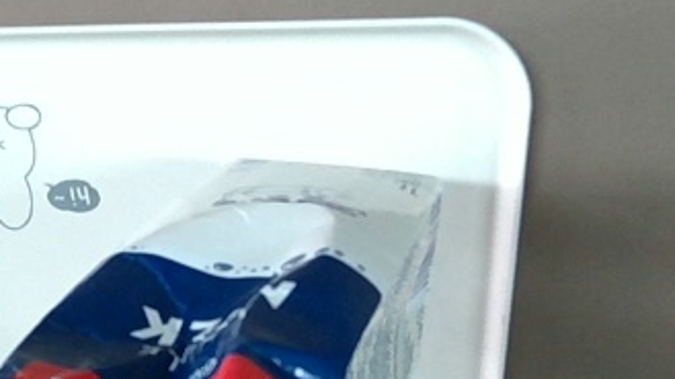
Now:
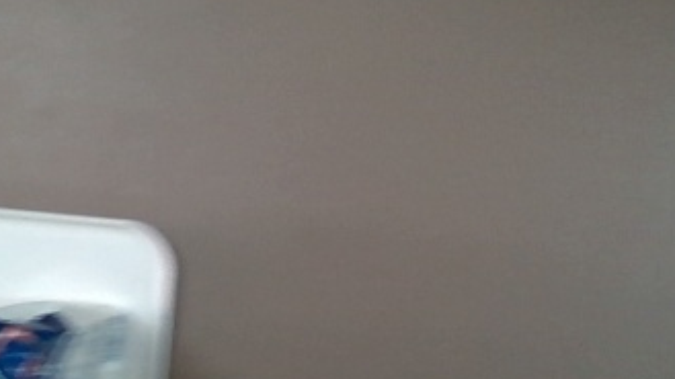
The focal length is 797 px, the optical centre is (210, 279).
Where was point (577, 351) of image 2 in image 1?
out of view
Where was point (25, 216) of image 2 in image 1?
[265, 30]
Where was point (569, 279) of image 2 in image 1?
out of view
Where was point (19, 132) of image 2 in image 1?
out of view
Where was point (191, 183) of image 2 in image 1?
out of view
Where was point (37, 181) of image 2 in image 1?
out of view
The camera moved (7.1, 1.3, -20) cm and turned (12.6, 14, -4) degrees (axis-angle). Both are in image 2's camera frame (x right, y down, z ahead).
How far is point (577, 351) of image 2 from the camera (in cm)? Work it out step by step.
Match in image 1: out of view, so can't triangulate
Estimated depth ≈ 50.9 cm
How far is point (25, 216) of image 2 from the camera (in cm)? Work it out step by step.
Match in image 1: (265, 30)
Lens distortion: small
Corrected for the turn = (265, 30) rotated by (-12.6, -14, 4) degrees = (81, 209)
Parallax in x = 81 − 25 = 56 px
Pixels from centre = 81 − 210 = -129 px
Depth = (focal length × move right − pixels from centre × move ahead) ÷ parallax = (797 × 7.1 − (-129) × (-20)) ÷ 56 = (5658.7 − 2580) ÷ 56 = 3078.7 ÷ 56 = 55.0 cm
